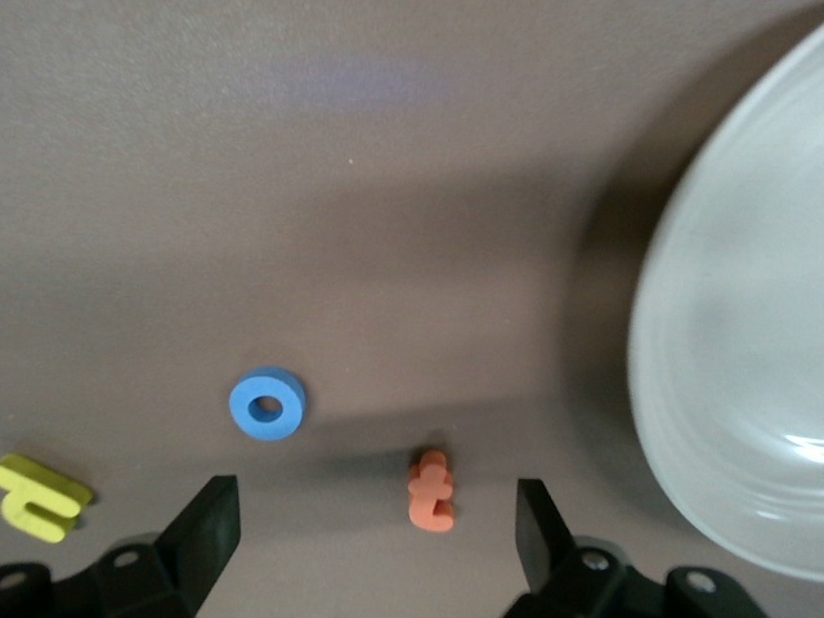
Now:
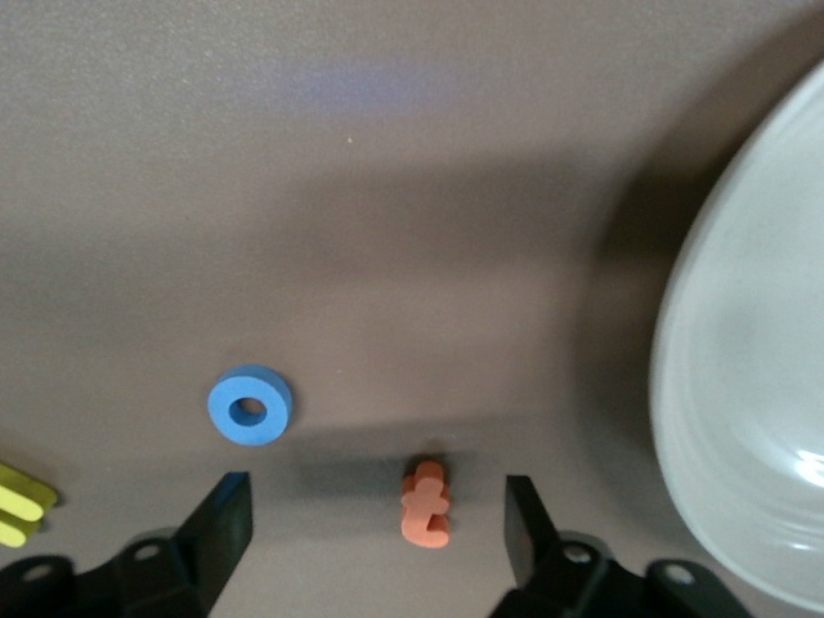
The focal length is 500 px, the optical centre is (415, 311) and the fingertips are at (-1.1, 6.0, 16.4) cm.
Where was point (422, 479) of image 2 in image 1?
[427, 467]
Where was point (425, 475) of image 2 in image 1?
[429, 463]
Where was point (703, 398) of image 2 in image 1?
[681, 384]
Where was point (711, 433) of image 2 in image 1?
[690, 416]
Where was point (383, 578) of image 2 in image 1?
[394, 563]
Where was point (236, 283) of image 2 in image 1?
[252, 292]
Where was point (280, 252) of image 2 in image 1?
[291, 263]
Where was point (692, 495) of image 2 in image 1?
[675, 474]
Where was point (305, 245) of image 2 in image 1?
[314, 256]
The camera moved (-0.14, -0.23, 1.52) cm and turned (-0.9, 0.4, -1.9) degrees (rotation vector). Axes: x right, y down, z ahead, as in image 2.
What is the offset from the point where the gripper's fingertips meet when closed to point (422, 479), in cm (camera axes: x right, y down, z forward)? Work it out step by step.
Match in image 1: (427, 467)
Lens distortion: small
Without the rotation = (427, 467) rotated by (0.9, -0.4, 1.9) degrees = (418, 459)
Disparity in y = 459 - 479 = -20 px
Pixels from centre = 459 - 311 = 148 px
Depth = (focal length · move down - pixels from centre · move ahead) / disparity = (500 · (-0.23) - 148 · 1.52) / (-20) = (-115 - 224.96) / (-20) = -339.96 / (-20) = 17.0 cm
Right of the camera = (x - centre x) · depth / focal length = (422 - 415) · 17.0 / 500 = 0.2 cm
Down from the camera = (y - centre y) · depth / focal length = (479 - 311) · 17.0 / 500 = 5.7 cm
From the fingertips = (right, down, depth) - fingertips = (0.2, 5.7, 17.0) - (-1.1, 6.0, 16.4) = (1.3, -0.3, 0.6) cm
Between the fingers? maybe
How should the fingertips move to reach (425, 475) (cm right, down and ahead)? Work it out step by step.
Match in image 1: (429, 463)
Lens distortion: small
Without the rotation = (429, 463) rotated by (0.9, -0.4, 1.9) degrees = (421, 455)
Disparity in y = 455 - 475 = -20 px
Pixels from centre = 455 - 311 = 144 px
Depth = (focal length · move down - pixels from centre · move ahead) / disparity = (500 · (-0.23) - 144 · 1.52) / (-20) = (-115 - 218.88) / (-20) = -333.88 / (-20) = 16.7 cm
Right of the camera = (x - centre x) · depth / focal length = (425 - 415) · 16.7 / 500 = 0.3 cm
Down from the camera = (y - centre y) · depth / focal length = (475 - 311) · 16.7 / 500 = 5.5 cm
From the fingertips = (right, down, depth) - fingertips = (0.3, 5.5, 16.7) - (-1.1, 6.0, 16.4) = (1.4, -0.5, 0.3) cm
Between the fingers? yes
